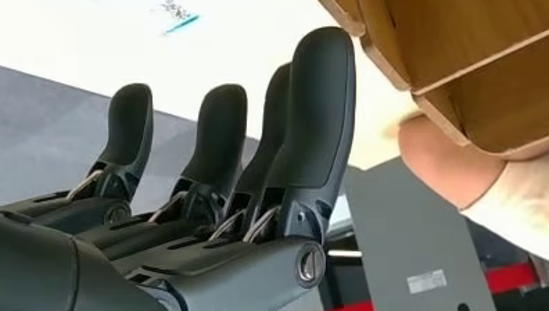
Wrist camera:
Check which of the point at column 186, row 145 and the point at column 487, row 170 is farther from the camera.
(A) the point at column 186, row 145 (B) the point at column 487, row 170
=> A
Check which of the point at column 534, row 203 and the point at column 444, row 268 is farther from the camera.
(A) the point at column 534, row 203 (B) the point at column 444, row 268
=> B
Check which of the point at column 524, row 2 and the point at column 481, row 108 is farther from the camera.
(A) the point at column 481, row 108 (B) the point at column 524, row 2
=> A
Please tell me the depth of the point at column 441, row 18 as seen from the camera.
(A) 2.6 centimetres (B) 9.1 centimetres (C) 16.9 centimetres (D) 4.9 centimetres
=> C
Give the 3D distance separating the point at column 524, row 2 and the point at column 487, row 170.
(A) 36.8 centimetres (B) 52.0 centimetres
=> A
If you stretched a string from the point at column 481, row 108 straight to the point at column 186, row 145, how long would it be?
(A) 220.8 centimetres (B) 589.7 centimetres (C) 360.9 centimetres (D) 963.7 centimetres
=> A
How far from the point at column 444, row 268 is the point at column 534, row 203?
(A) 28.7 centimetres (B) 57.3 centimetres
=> B
